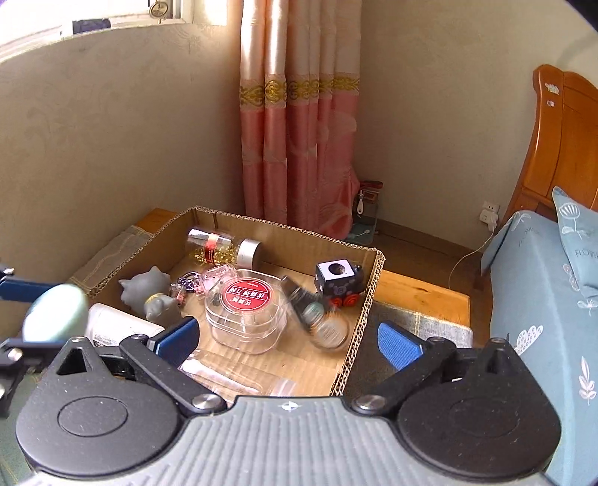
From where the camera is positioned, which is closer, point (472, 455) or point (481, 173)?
point (472, 455)

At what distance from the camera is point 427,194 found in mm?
1151

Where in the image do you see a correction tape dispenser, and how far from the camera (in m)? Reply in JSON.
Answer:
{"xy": [318, 318], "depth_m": 0.270}

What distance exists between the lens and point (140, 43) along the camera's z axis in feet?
1.046

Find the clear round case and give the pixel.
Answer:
[247,310]

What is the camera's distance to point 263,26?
1.415ft

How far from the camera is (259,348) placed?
256 mm

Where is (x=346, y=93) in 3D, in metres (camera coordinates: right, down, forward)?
(0.188, -0.535, 0.786)

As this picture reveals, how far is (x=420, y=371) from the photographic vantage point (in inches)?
2.70

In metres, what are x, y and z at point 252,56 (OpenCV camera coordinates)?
(-0.076, -0.425, 0.476)

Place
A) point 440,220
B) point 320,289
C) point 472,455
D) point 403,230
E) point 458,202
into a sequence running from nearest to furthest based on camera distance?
point 472,455 → point 320,289 → point 458,202 → point 440,220 → point 403,230

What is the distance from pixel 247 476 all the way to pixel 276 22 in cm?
63.8

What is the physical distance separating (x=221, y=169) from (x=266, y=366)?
0.551 metres

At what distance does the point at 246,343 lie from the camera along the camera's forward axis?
0.250 metres

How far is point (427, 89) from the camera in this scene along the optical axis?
88.0 centimetres

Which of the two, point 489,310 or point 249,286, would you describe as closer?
point 249,286

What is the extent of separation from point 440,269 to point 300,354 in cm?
113.8

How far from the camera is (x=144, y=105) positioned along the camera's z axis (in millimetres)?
395

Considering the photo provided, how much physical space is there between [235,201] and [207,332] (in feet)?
1.833
